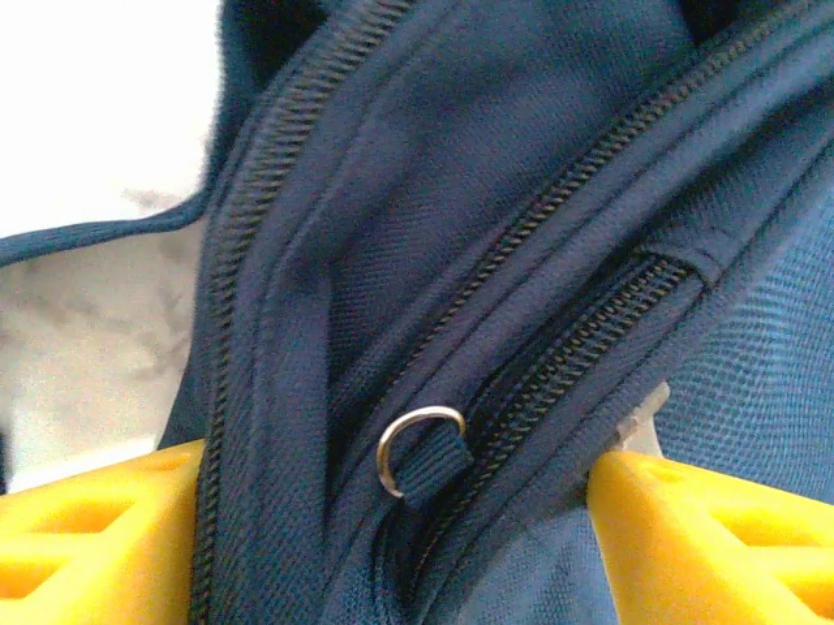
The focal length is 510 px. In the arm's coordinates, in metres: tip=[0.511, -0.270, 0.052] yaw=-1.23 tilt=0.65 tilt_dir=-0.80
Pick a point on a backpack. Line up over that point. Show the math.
Backpack: at (499, 218)
Spot straight below the gripper: (423, 501)
Offset right in the image: about 0.011 m
Offset up in the image: about 0.051 m
Image right, in the arm's axes = (cos(yaw), sin(yaw)) = (cos(-1.23), sin(-1.23)) = (0.334, -0.942)
Image up, in the arm's axes = (-sin(yaw), cos(yaw)) = (0.942, 0.334)
Move = offset right * image right + offset up * image up = 0.011 * (0.334, -0.942) + 0.051 * (0.942, 0.334) = (0.052, 0.007) m
New position = tip + move = (0.511, -0.270) + (0.052, 0.007) = (0.563, -0.263) m
Distance to move = sqrt(0.052^2 + 0.007^2) = 0.052 m
Already lined up (within 0.02 m)? 0.052 >= 0.02, so no
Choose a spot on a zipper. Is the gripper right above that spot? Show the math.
Zipper: at (291, 117)
Spot straight below the gripper: (423, 501)
Offset right in the image: about -0.022 m
Offset up in the image: about 0.065 m
Image right, in the arm's axes = (cos(yaw), sin(yaw)) = (cos(-1.23), sin(-1.23)) = (0.334, -0.942)
Image up, in the arm's axes = (-sin(yaw), cos(yaw)) = (0.942, 0.334)
Move = offset right * image right + offset up * image up = -0.022 * (0.334, -0.942) + 0.065 * (0.942, 0.334) = (0.054, 0.042) m
New position = tip + move = (0.511, -0.270) + (0.054, 0.042) = (0.565, -0.228) m
Distance to move = sqrt(0.054^2 + 0.042^2) = 0.068 m
Lined up (within 0.02 m)? 0.068 >= 0.02, so no
